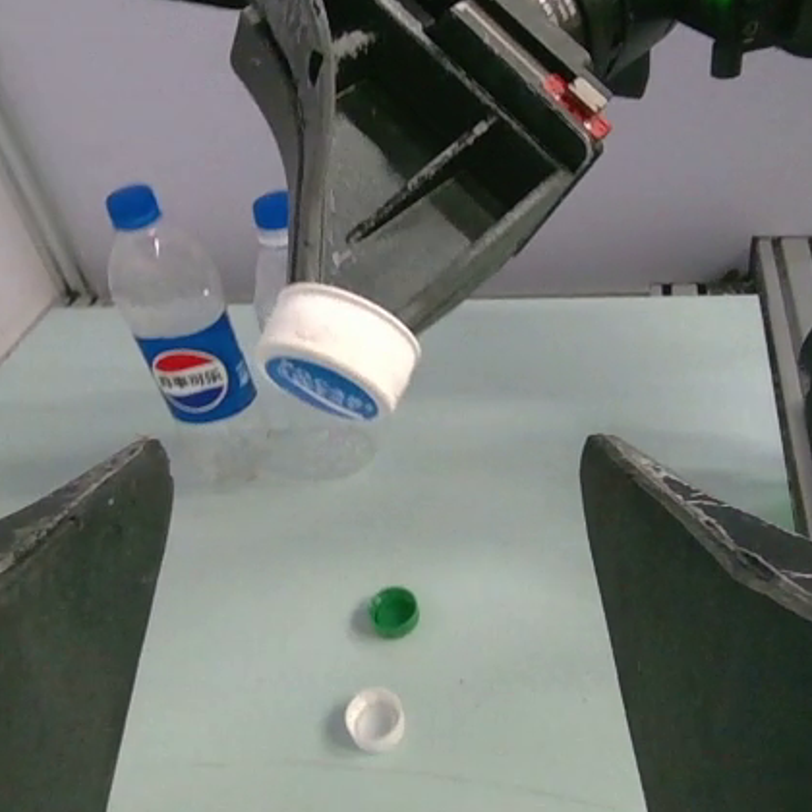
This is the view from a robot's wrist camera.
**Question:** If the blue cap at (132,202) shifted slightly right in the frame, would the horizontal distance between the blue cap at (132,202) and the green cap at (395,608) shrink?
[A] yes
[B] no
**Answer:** A

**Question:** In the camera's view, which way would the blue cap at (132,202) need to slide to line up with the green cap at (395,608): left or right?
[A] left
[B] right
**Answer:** B

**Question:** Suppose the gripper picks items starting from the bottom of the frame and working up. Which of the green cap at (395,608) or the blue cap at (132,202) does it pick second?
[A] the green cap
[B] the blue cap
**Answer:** B

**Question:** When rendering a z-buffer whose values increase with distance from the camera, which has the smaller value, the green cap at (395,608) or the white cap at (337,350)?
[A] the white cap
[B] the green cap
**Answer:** A

